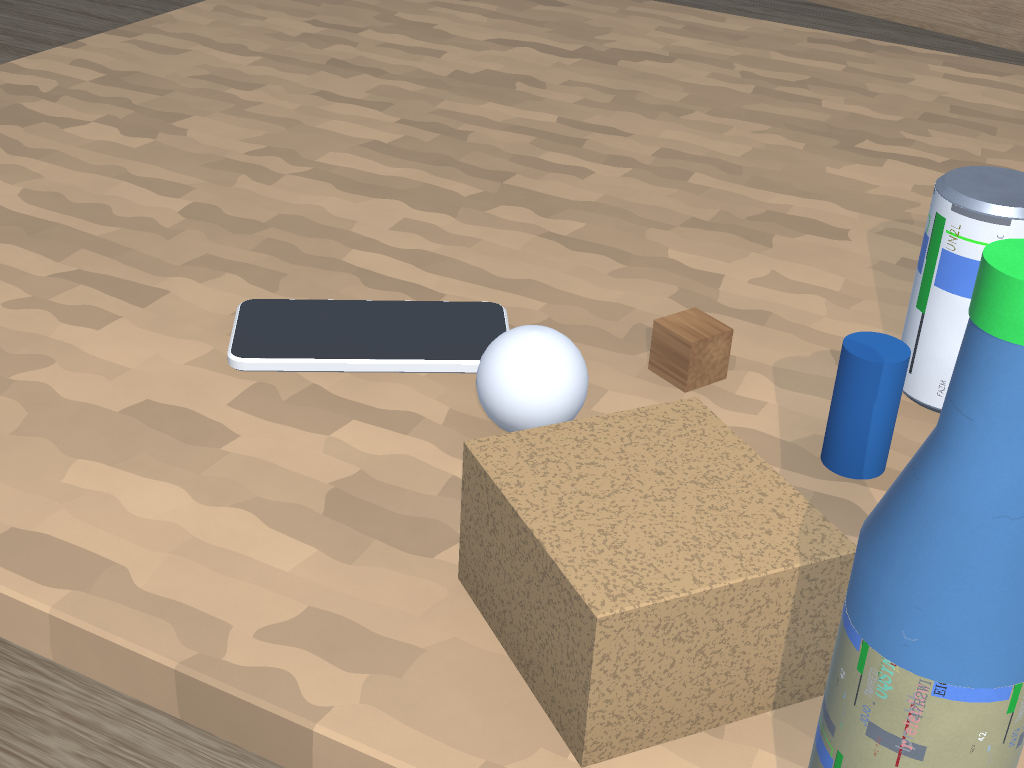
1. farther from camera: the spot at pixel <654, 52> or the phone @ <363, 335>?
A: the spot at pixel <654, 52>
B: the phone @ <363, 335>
A
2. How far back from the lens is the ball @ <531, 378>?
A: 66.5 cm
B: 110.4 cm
A
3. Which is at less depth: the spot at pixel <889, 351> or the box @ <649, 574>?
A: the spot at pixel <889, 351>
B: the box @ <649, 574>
B
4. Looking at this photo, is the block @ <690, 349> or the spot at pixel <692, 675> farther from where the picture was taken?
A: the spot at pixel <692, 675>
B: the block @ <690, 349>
B
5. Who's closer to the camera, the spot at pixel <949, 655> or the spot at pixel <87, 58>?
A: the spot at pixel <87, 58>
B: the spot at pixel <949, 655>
B
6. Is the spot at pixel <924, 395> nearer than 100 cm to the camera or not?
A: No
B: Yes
B
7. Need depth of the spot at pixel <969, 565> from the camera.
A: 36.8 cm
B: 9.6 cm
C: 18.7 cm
A
